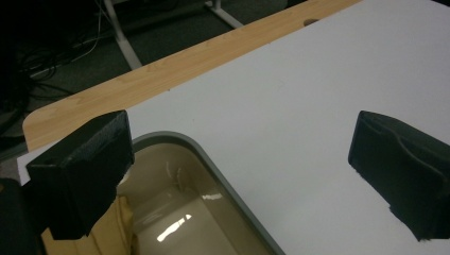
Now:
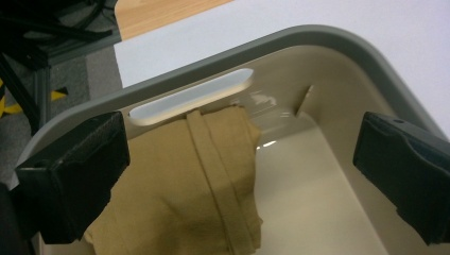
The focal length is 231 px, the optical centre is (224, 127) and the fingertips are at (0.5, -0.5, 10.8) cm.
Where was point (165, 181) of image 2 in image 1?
out of view
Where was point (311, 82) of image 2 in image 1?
[177, 165]
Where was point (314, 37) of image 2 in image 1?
[164, 139]
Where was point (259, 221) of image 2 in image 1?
out of view
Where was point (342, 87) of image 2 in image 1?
[193, 167]
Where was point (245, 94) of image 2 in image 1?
[125, 185]
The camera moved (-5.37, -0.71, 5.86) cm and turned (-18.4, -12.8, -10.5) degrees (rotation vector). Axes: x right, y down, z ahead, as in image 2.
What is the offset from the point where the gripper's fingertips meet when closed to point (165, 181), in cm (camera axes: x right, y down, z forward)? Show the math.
Match in image 1: out of view, so can't triangulate
Depth ≈ 15.7 cm
Right of the camera = (x - centre x) × depth / focal length = (165 - 224) × 15.7 / 231 = -4.0 cm
Down from the camera = (y - centre y) × depth / focal length = (181 - 127) × 15.7 / 231 = 3.7 cm
Offset = (right, down, depth) - fingertips = (-4.0, 3.7, 15.7) - (0.5, -0.5, 10.8) = (-4.5, 4.2, 4.9) cm
Between the fingers? no
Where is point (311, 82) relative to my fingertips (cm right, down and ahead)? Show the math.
Match in image 1: (177, 165)
Lens distortion: small
With the camera's turn undone = (177, 165) rotated by (18.4, 12.8, 10.5) degrees = (230, 86)
Disparity in x = 230 - 311 = -81 px
Pixels from centre = 230 - 224 = 6 px
Depth = (focal length × move right - pixels from centre × move ahead) / disparity = (231 × (-5.37) - 6 × 5.86) / (-81) = (-1240.47 - 35.16) / (-81) = -1275.63 / (-81) = 15.7 cm
Right of the camera = (x - centre x) × depth / focal length = (311 - 224) × 15.7 / 231 = 5.9 cm
Down from the camera = (y - centre y) × depth / focal length = (82 - 127) × 15.7 / 231 = -3.1 cm
Offset = (right, down, depth) - fingertips = (5.9, -3.1, 15.7) - (0.5, -0.5, 10.8) = (5.4, -2.6, 4.9) cm
Between the fingers? no
